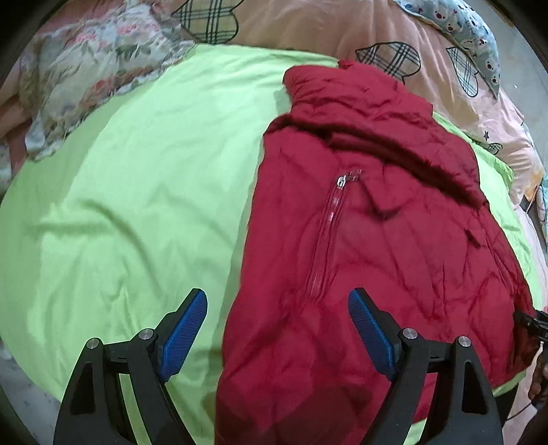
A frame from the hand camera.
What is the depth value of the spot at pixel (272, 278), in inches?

Close to 6.1 inches.

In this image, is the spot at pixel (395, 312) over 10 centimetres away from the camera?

yes

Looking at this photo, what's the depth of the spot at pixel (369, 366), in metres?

Depth: 0.126 metres.

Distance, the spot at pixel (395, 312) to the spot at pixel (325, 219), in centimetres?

Best guess: 12.3 centimetres.

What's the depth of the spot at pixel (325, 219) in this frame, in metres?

About 0.217 metres.

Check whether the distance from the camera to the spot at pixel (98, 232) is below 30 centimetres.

yes

